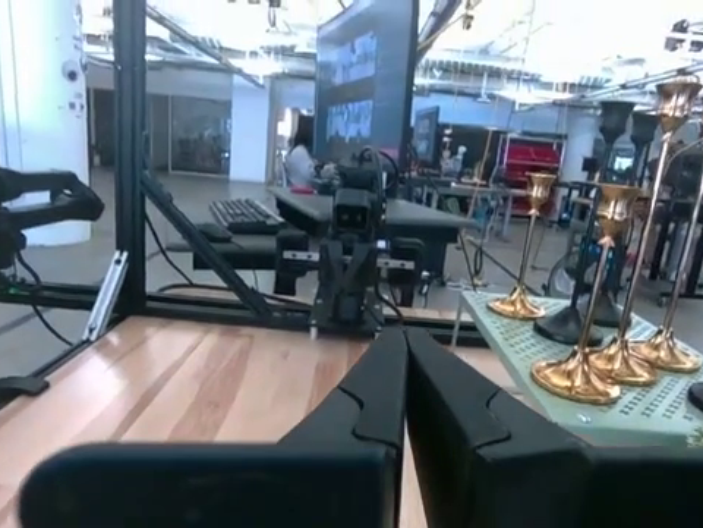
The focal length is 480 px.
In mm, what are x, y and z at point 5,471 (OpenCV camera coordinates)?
(-303, 181, 414)

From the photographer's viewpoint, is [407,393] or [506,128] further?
[506,128]

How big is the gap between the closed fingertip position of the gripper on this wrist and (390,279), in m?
0.515

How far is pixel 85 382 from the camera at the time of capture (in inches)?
22.56

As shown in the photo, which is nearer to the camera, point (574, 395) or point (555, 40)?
point (574, 395)

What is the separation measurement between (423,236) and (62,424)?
919 mm

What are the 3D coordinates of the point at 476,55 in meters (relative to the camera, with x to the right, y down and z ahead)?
(1.236, -2.057, 4.654)

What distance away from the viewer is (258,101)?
4697 mm

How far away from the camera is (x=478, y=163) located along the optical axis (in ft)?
15.426

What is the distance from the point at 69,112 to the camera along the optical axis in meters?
3.528

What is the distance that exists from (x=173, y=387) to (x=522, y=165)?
4798 mm

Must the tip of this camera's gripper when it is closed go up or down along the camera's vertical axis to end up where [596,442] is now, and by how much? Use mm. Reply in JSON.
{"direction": "down", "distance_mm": 102}

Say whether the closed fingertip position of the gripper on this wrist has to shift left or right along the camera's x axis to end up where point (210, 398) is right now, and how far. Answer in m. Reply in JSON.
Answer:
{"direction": "left", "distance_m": 0.181}

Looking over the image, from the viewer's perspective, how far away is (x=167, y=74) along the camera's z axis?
15.052ft

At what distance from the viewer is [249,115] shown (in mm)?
4720

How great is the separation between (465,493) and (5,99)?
13.925ft

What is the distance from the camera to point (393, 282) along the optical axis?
622 millimetres

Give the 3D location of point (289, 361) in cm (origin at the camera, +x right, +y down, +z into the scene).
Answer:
(-8.9, 13.9, 67.8)

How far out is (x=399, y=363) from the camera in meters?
0.084

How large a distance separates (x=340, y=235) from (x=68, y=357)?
396 millimetres

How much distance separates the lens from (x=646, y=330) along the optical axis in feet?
1.743

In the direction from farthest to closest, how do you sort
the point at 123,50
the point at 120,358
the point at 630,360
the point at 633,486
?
1. the point at 123,50
2. the point at 120,358
3. the point at 630,360
4. the point at 633,486

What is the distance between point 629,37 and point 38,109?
5114 mm

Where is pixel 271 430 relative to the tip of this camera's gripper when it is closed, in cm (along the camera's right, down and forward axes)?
(-9.9, 16.0, 40.3)

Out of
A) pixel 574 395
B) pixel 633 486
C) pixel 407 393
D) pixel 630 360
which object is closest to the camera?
pixel 633 486

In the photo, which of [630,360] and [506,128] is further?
[506,128]

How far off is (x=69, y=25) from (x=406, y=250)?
389.8 cm
